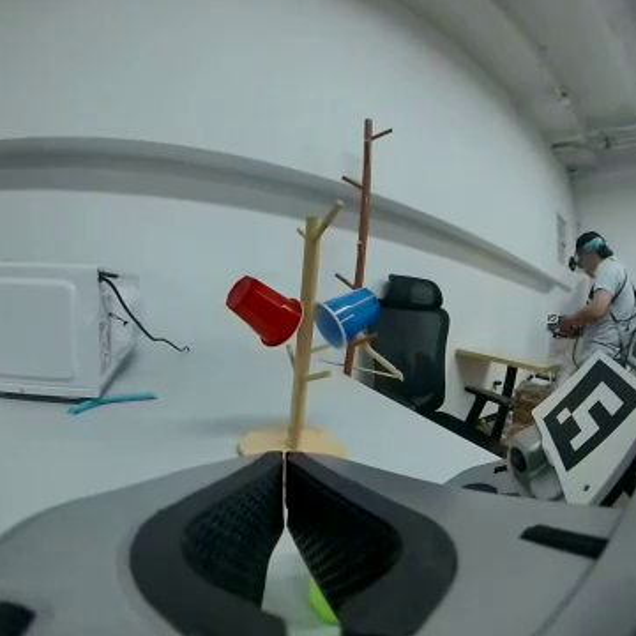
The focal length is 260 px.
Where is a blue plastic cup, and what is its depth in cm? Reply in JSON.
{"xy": [341, 317], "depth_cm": 33.3}
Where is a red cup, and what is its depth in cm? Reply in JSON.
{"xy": [271, 313], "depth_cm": 31.5}
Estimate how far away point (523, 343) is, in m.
2.113
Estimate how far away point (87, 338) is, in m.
0.418
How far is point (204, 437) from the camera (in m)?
0.397
